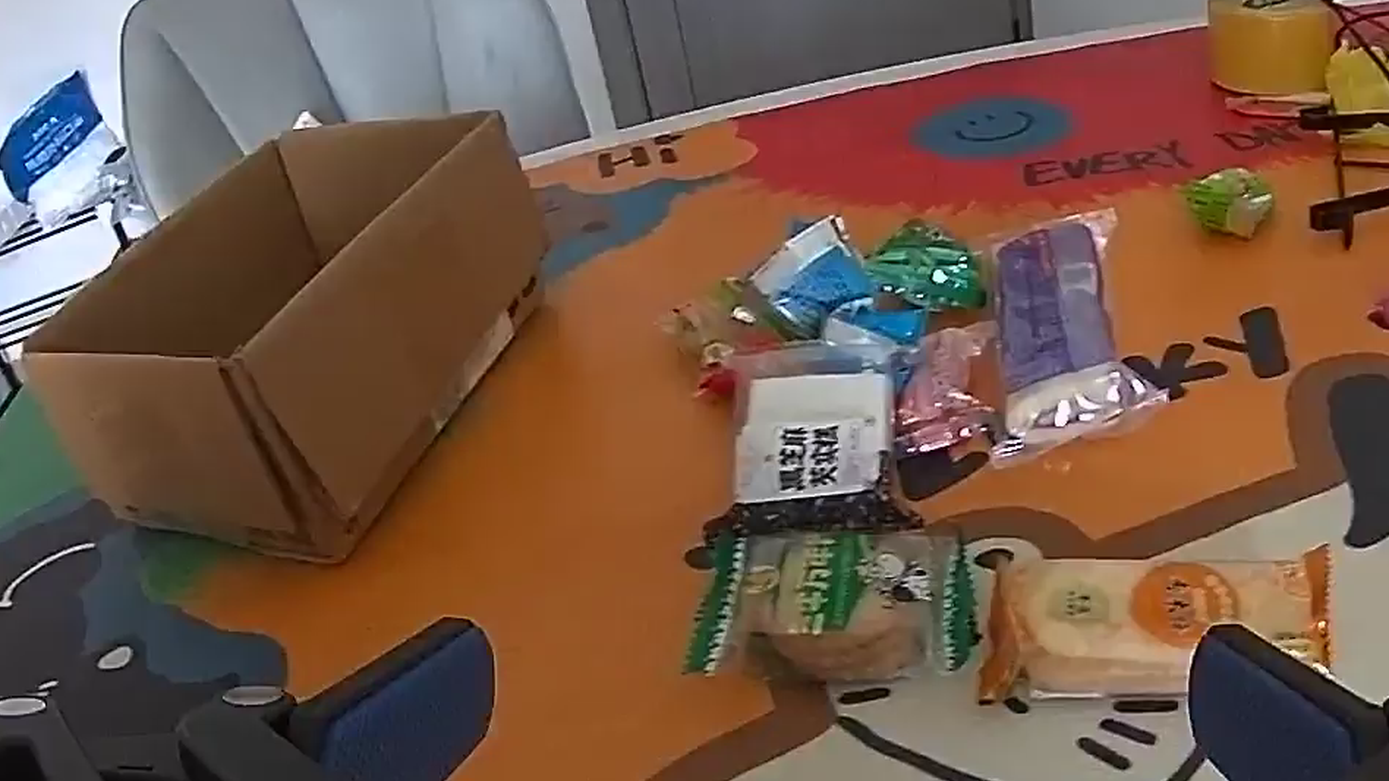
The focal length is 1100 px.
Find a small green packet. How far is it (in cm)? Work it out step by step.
Pixel: (822, 607)
Edge pixels: (700, 604), (973, 610)
Size in pixels = sqrt((973 - 700)^2 + (610 - 604)^2) = 273 px
Real size ≈ 8.0 cm
Depth = focal length * real size / size in pixels = 1100 * 8.0 / 273 = 32.2 cm
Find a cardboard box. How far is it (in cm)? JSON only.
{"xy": [254, 375], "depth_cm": 32.8}
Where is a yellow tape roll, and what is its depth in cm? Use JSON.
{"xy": [1271, 46], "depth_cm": 59.0}
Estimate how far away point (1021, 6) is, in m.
2.127
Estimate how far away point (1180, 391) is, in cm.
39.5
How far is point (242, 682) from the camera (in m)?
0.336
